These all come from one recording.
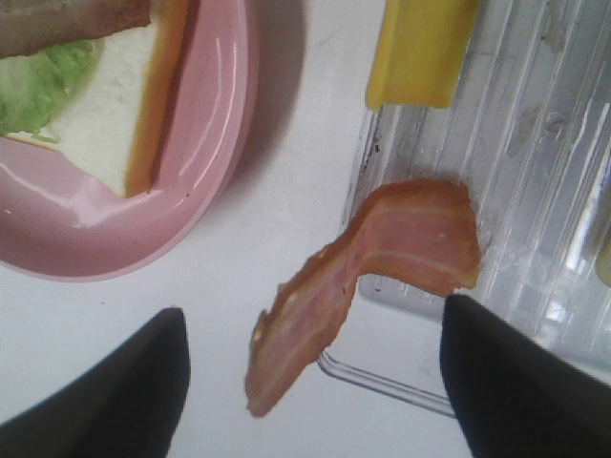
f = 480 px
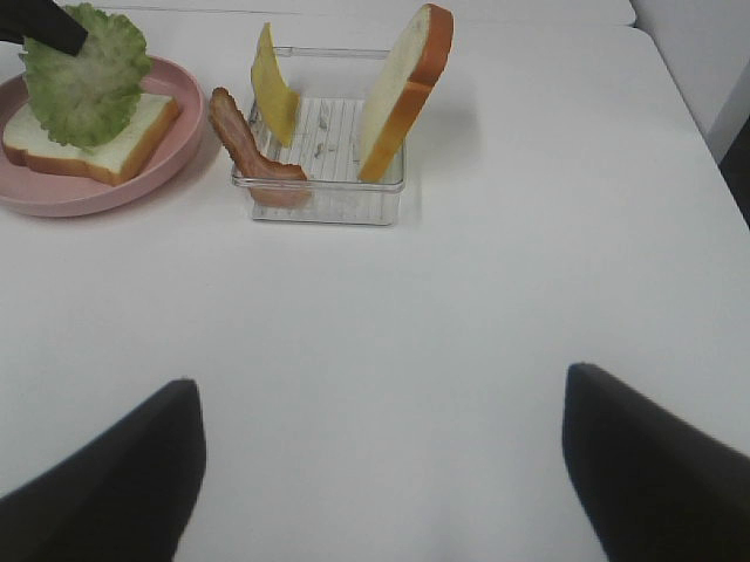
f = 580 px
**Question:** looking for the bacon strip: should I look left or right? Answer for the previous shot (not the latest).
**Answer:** right

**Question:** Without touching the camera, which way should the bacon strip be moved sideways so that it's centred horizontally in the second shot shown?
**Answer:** right

